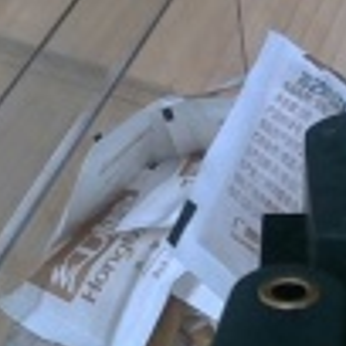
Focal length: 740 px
1. How much distance separates the camera from the spot at pixel 107,83 in metres? A rough figure will do.
0.19 meters.
2. how far apart the spot at pixel 171,62 and the spot at pixel 130,334
Answer in metres. A rough figure will do.
0.09 meters.
3. depth of the spot at pixel 337,279
Answer in metres. A rough figure will do.
0.08 meters.
4. What distance separates the spot at pixel 161,90 from the camera in metres? A rough figure will do.
0.25 meters.
5. Compare the depth of the spot at pixel 171,62 and the spot at pixel 130,334. Which is farther?
The spot at pixel 171,62.
